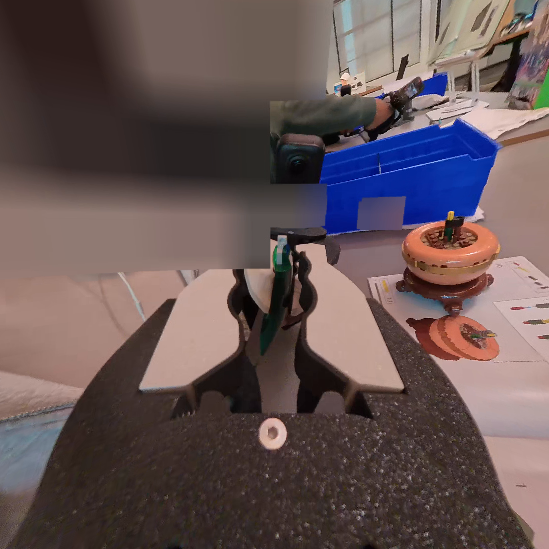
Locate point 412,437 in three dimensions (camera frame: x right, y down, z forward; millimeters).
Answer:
(31, 37, 52)

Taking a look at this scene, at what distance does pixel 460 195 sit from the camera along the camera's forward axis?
0.349 metres

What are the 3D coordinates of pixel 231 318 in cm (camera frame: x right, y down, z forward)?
(-1.5, 1.6, 8.3)

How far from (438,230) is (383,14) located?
23.541 ft

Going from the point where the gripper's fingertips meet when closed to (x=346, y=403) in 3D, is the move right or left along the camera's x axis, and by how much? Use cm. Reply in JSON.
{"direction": "right", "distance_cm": 2.2}

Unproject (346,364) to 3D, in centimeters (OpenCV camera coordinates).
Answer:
(2.1, 2.6, 6.8)

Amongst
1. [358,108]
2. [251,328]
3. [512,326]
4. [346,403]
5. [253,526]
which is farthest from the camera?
[358,108]

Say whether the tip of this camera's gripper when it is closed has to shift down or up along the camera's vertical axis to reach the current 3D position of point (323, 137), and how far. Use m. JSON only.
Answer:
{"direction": "up", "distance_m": 0.633}

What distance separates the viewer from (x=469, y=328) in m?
0.232

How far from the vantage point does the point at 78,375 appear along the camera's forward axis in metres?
0.191

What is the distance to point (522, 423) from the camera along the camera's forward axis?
0.540ft

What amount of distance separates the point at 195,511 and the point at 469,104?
1.309m

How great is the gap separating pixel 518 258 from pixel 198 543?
15.64 inches

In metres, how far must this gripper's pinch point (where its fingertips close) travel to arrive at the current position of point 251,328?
0.196

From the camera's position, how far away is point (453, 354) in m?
0.214

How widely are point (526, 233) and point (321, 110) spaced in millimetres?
611

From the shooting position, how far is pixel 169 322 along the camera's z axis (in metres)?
0.081

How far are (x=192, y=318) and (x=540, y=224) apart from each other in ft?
1.506

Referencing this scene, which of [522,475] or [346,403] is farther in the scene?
[522,475]

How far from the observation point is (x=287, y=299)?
0.143m

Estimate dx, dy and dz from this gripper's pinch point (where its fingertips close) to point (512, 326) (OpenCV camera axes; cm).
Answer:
(22.9, 6.1, 7.7)

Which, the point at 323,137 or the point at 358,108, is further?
the point at 323,137

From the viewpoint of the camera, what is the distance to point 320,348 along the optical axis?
72 millimetres

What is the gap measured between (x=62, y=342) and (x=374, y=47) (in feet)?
23.863

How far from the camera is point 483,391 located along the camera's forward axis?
184mm

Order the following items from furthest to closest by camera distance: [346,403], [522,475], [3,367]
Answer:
[3,367], [522,475], [346,403]

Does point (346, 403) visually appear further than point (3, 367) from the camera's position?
No
